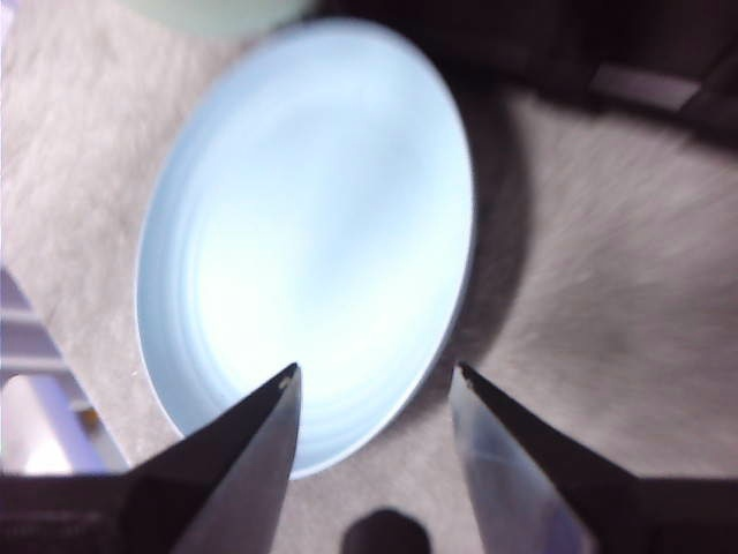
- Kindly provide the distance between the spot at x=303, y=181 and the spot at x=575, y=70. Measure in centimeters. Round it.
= 14
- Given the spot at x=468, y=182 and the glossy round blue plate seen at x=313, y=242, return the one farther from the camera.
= glossy round blue plate seen at x=313, y=242
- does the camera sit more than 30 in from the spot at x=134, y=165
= No.
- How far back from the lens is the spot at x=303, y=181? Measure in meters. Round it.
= 0.26
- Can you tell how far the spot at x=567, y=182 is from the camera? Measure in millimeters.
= 189
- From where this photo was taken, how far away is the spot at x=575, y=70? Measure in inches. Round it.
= 7
